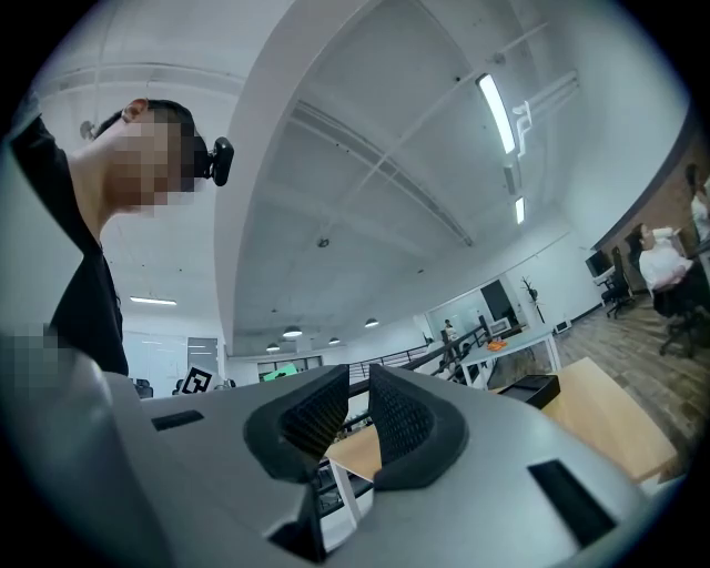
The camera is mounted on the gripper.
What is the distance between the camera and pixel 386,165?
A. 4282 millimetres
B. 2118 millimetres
B. 2118 millimetres
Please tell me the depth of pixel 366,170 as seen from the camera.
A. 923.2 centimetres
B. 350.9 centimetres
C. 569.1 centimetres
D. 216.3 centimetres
D. 216.3 centimetres
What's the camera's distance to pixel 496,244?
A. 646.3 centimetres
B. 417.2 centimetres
B. 417.2 centimetres
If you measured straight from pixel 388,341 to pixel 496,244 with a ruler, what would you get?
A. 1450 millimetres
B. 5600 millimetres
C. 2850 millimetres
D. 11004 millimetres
B. 5600 millimetres
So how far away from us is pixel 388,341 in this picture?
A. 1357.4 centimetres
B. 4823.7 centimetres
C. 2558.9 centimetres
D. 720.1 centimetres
D. 720.1 centimetres
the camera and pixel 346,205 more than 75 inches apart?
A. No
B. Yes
B. Yes
